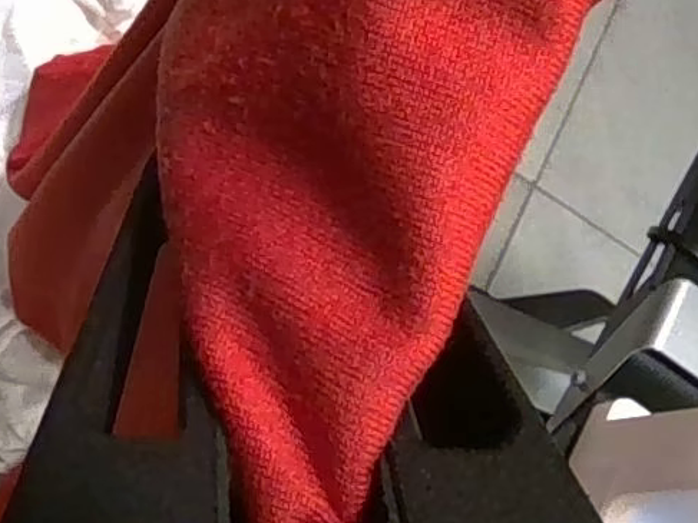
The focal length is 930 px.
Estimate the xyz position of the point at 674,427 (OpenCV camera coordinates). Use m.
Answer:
(0.157, 0.081, 0.501)

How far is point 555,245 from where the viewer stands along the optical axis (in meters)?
1.194

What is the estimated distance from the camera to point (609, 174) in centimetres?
125.5

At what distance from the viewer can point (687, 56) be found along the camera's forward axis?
4.444 ft

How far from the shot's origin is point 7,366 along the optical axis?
56.5cm

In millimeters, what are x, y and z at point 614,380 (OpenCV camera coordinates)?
(152, 69, 593)

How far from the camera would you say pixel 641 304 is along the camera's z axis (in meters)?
0.619

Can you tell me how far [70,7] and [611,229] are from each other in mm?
815

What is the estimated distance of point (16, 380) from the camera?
565 millimetres

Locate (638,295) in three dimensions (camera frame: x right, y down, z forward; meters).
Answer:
(0.178, 0.020, 0.633)

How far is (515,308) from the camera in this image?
0.860m

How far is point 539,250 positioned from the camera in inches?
46.60

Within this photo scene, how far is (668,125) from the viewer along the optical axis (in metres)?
1.314
